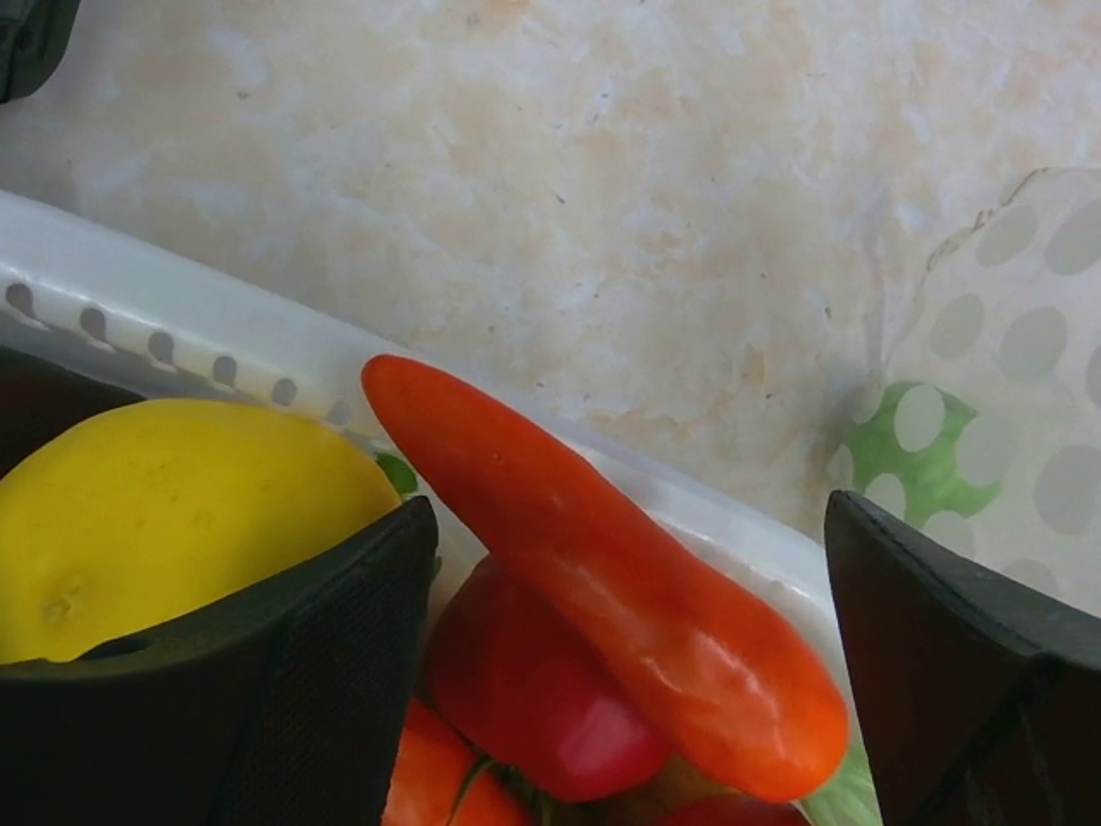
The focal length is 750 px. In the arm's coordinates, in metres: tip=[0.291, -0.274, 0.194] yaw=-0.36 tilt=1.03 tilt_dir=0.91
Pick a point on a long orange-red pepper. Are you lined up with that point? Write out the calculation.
Long orange-red pepper: at (582, 551)
Going straight down, the gripper lands at: (612, 507)
Offset right in the picture ≈ -0.007 m
Offset up in the picture ≈ -0.009 m
Picture right, in the arm's axes = (cos(yaw), sin(yaw)) = (cos(-0.36), sin(-0.36)) = (0.936, -0.352)
Picture up, in the arm's axes = (-sin(yaw), cos(yaw)) = (0.352, 0.936)
Move = offset right × picture right + offset up × picture up = -0.007 × (0.936, -0.352) + (-0.009) × (0.352, 0.936) = (-0.010, -0.006) m
New position = tip + move = (0.291, -0.274) + (-0.010, -0.006) = (0.281, -0.280) m
Length of the move = √((-0.010)² + (-0.006)²) = 0.012 m
Lined up (within 0.02 m)? 0.012 < 0.02, so yes
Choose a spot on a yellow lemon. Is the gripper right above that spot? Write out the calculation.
Yellow lemon: at (135, 499)
Going straight down, the gripper lands at: (612, 507)
Offset right in the picture ≈ -0.085 m
Offset up in the picture ≈ 0.002 m
Picture right, in the arm's axes = (cos(yaw), sin(yaw)) = (cos(-0.36), sin(-0.36)) = (0.936, -0.352)
Picture up, in the arm's axes = (-sin(yaw), cos(yaw)) = (0.352, 0.936)
Move = offset right × picture right + offset up × picture up = -0.085 × (0.936, -0.352) + 0.002 × (0.352, 0.936) = (-0.079, 0.032) m
New position = tip + move = (0.291, -0.274) + (-0.079, 0.032) = (0.212, -0.242) m
Length of the move = √((-0.079)² + 0.032²) = 0.085 m
Lined up (within 0.02 m)? 0.085 ≥ 0.02, so no
